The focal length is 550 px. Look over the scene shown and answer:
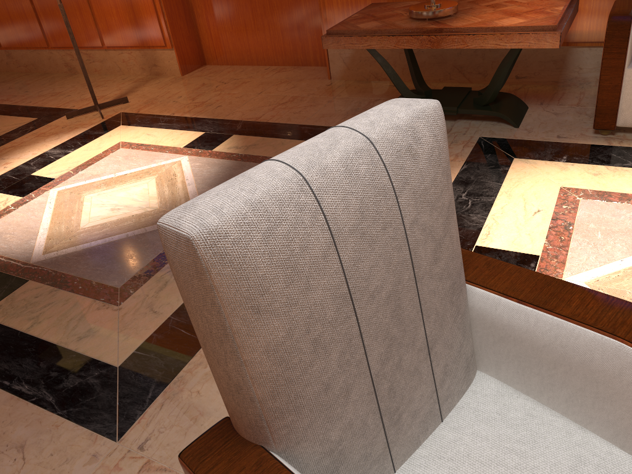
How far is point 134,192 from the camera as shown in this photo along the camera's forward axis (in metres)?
3.04

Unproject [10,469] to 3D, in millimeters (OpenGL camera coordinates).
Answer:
(-881, -736, -1579)

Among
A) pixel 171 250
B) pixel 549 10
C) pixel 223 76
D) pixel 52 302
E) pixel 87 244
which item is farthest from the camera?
pixel 223 76

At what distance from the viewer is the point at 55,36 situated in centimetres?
545

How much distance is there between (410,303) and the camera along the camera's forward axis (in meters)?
0.95

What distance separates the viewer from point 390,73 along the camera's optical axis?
323 cm

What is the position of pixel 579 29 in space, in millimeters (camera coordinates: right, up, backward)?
(1577, 1113, -3277)

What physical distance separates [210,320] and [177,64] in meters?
4.60

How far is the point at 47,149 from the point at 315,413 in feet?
11.8

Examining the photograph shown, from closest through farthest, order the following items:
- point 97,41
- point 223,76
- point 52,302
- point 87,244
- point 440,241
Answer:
point 440,241 < point 52,302 < point 87,244 < point 223,76 < point 97,41

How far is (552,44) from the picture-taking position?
8.45 feet

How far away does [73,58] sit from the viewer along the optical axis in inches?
219

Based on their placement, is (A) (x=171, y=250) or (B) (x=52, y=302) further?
(B) (x=52, y=302)

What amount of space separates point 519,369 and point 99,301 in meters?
1.70

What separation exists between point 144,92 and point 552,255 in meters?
3.77

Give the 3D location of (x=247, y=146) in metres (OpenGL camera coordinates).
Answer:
(-0.42, 0.42, -3.38)

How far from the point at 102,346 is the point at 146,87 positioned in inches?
132

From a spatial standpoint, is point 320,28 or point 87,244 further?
point 320,28

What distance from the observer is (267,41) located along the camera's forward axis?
477cm

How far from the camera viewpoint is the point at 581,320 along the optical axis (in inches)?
38.1

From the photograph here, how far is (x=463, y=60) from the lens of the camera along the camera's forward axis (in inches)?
147

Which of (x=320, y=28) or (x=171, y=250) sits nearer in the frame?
(x=171, y=250)

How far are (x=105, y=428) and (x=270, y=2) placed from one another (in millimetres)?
3790
